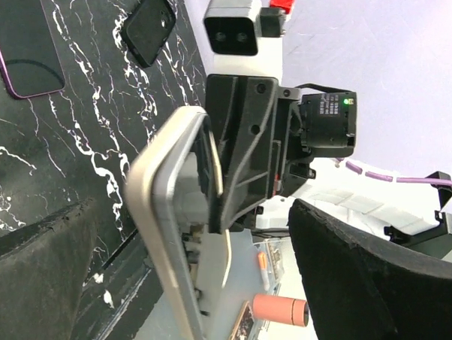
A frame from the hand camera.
How far do the arm's fingertips sit from the white-rimmed phone at <173, 189>? Roughly is fine.
=> 15 mm.
